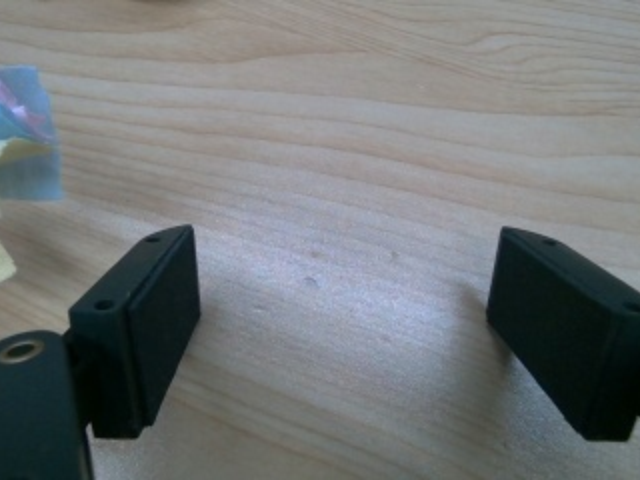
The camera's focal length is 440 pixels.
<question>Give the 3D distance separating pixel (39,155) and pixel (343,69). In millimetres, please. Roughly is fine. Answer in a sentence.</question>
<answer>They're about 95 mm apart.</answer>
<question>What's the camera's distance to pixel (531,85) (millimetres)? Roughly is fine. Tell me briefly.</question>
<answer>Looks like 141 mm.</answer>
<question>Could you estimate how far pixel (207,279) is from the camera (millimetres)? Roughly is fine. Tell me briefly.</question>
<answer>Somewhere near 107 mm.</answer>
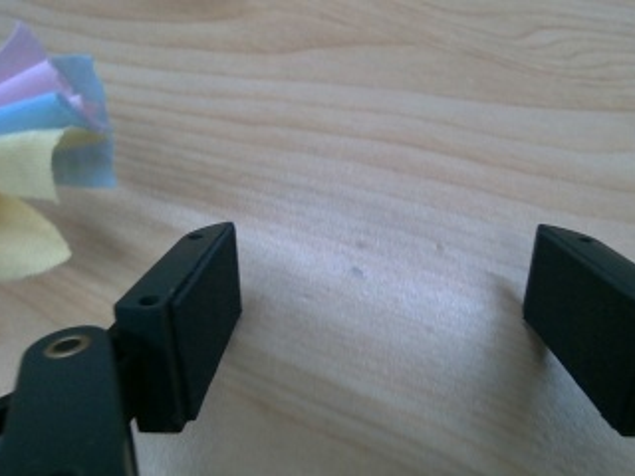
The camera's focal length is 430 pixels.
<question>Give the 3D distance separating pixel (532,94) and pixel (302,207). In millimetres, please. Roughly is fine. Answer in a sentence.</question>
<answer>They're about 82 mm apart.</answer>
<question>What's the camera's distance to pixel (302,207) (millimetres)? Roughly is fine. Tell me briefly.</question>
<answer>Looks like 117 mm.</answer>
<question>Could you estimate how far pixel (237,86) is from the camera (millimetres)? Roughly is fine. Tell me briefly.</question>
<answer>Somewhere near 139 mm.</answer>
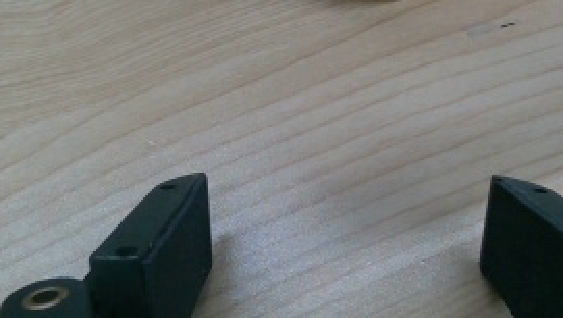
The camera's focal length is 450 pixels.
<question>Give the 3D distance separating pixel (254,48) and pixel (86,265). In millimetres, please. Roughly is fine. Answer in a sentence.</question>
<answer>They're about 79 mm apart.</answer>
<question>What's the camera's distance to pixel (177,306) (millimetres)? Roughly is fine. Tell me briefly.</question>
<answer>Looks like 76 mm.</answer>
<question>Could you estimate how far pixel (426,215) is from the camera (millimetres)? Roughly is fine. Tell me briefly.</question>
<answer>Somewhere near 112 mm.</answer>
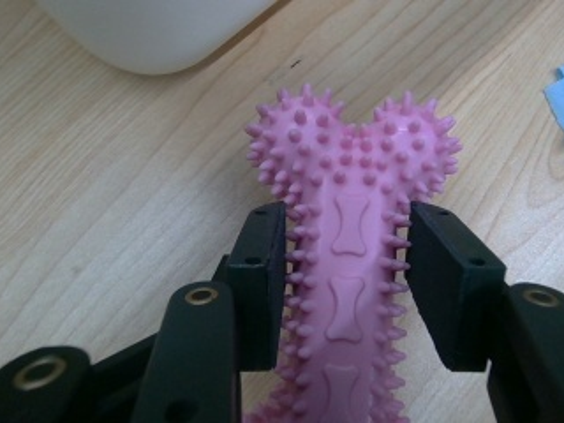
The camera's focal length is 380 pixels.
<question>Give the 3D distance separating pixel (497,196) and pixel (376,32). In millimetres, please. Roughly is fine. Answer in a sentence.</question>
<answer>They're about 86 mm apart.</answer>
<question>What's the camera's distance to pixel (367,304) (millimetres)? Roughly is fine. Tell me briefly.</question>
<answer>Looks like 80 mm.</answer>
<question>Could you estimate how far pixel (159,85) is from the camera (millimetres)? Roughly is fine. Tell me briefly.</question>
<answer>Somewhere near 162 mm.</answer>
